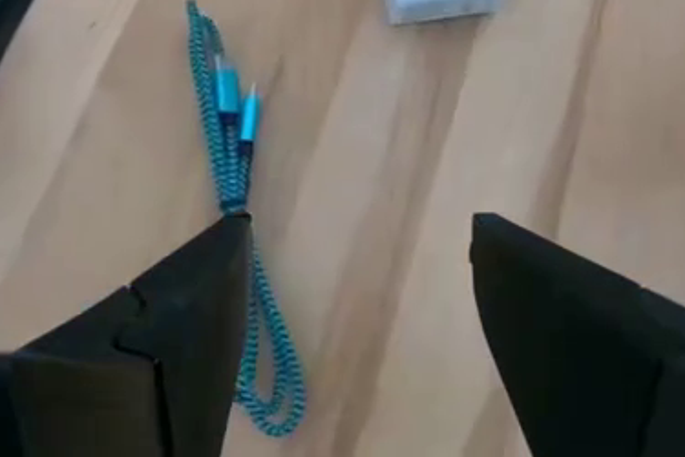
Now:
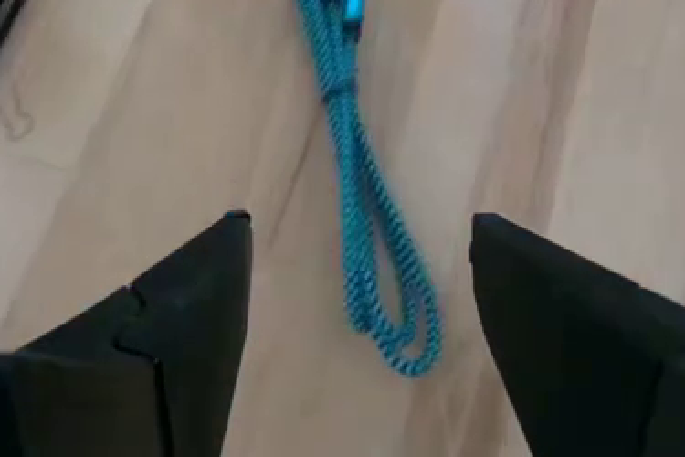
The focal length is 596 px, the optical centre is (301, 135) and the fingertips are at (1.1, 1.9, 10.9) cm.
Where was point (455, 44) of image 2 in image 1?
[333, 160]
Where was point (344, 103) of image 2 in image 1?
[236, 212]
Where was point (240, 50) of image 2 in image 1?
[157, 156]
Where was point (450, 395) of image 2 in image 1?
[307, 451]
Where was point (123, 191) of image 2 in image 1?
[55, 274]
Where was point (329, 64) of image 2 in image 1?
[225, 178]
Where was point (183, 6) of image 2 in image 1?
[113, 113]
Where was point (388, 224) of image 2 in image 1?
[267, 315]
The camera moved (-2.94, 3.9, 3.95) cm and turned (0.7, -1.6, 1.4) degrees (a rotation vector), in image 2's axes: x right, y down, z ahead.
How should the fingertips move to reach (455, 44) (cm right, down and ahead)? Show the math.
Match in image 1: (333, 160)
Lens distortion: small
With the camera's turn undone = (333, 160) rotated by (-0.7, 1.6, -1.4) degrees = (350, 166)
Shift in y = 166 − 44 = 122 px
Pixels from centre = 166 − 135 = 31 px
Depth = (focal length × move down − pixels from centre × move ahead) ÷ shift = (596 × 3.9 − 31 × 3.95) ÷ 122 = (2324.4 − 122.45) ÷ 122 = 2201.95 ÷ 122 = 18.0 cm
Right of the camera = (x − centre x) × depth ÷ focal length = (455 − 301) × 18.0 ÷ 596 = 4.7 cm
Down from the camera = (y − centre y) × depth ÷ focal length = (44 − 135) × 18.0 ÷ 596 = -2.7 cm
Offset = (right, down, depth) − fingertips = (4.7, -2.7, 18.0) − (1.1, 1.9, 10.9) = (3.6, -4.6, 7.1) cm
Between the fingers? no
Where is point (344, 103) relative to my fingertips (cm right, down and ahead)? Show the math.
Match in image 1: (236, 212)
Lens distortion: small
With the camera's turn undone = (236, 212) rotated by (-0.7, 1.6, -1.4) degrees = (255, 221)
Shift in y = 221 − 103 = 118 px
Pixels from centre = 221 − 135 = 86 px
Depth = (focal length × move down − pixels from centre × move ahead) ÷ shift = (596 × 3.9 − 86 × 3.95) ÷ 118 = (2324.4 − 339.7) ÷ 118 = 1984.7 ÷ 118 = 16.8 cm
Right of the camera = (x − centre x) × depth ÷ focal length = (344 − 301) × 16.8 ÷ 596 = 1.2 cm
Down from the camera = (y − centre y) × depth ÷ focal length = (103 − 135) × 16.8 ÷ 596 = -0.9 cm
Offset = (right, down, depth) − fingertips = (1.2, -0.9, 16.8) − (1.1, 1.9, 10.9) = (0.1, -2.8, 5.9) cm
Between the fingers? no
